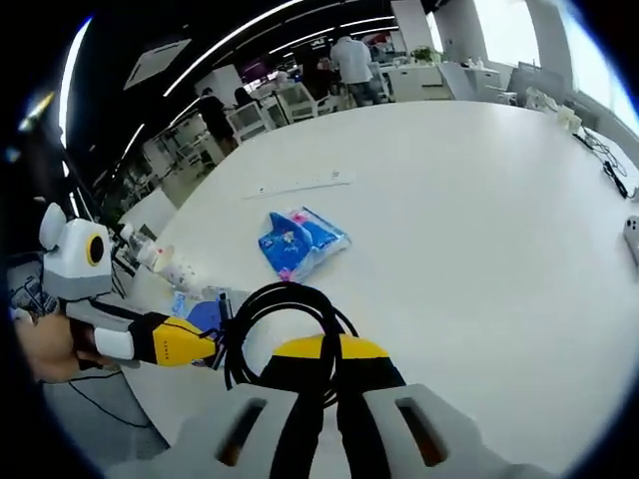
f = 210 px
1. Any idea how far the spot at column 293, row 100 is from the spot at column 253, row 116? In millimetres, please. Tell me briefly.
Roughly 563 mm.
2. Given the spot at column 191, row 373 and the spot at column 343, row 113, return the one closer to the camera. Tell me briefly.
The spot at column 191, row 373 is in front.
3. What depth would a depth sensor at the camera report for the spot at column 443, row 183? In millimetres, please. Tell me briefly.
315 mm or so.
4. Give me the depth of the spot at column 330, row 277. In millimetres, please. Tell me briefly.
About 269 mm.
5. From where the camera is, is the spot at column 446, row 290 the more distant one compared to the spot at column 293, row 100? Return a boolean.
False
6. Tell me how far it is between the spot at column 191, row 373 and the spot at column 443, row 183. In millimetres, please. Tell me briefly.
Around 515 mm, point to point.
